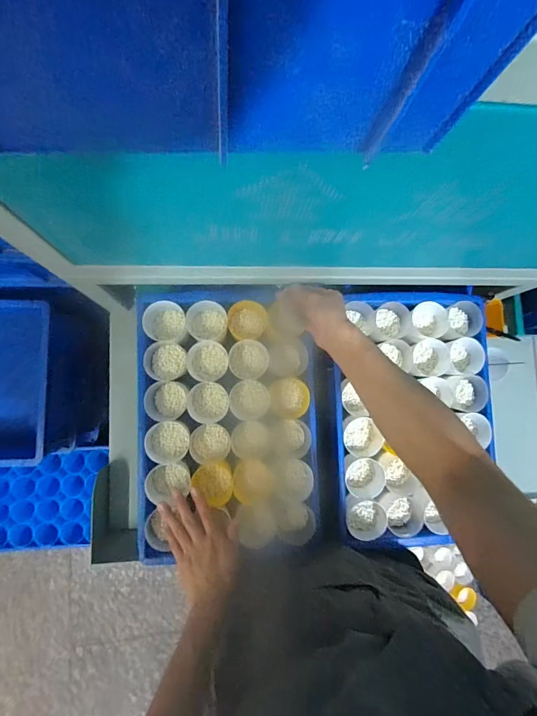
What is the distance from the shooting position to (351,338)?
47.1 centimetres

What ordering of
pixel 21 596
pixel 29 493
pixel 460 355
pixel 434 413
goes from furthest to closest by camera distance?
pixel 21 596 > pixel 29 493 > pixel 460 355 > pixel 434 413

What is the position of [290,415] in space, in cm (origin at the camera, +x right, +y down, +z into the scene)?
(3.6, 9.3, 59.6)

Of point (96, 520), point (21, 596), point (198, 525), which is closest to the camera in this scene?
point (198, 525)

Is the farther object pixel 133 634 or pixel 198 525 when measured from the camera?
pixel 133 634

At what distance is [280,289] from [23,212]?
13.64 inches

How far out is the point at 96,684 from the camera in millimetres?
1207

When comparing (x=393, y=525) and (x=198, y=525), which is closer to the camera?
(x=198, y=525)

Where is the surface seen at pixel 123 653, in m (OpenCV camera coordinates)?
(-0.489, 0.995, 1.234)

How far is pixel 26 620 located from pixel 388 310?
1440 millimetres

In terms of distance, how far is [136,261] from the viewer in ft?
1.532

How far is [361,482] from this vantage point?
0.615 meters

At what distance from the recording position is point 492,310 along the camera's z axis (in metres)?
0.704

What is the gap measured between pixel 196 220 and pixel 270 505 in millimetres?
436

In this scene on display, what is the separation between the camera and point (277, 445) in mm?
597

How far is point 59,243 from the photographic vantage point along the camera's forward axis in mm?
401

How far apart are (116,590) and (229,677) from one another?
0.970 meters

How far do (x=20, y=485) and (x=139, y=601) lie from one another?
537 millimetres

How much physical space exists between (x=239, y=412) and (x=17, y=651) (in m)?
1.270

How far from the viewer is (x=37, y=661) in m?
1.179

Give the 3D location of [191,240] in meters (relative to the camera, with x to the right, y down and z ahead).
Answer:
(-0.084, -0.129, 0.402)

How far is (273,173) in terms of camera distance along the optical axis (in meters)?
0.287

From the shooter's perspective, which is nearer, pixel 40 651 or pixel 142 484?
pixel 142 484
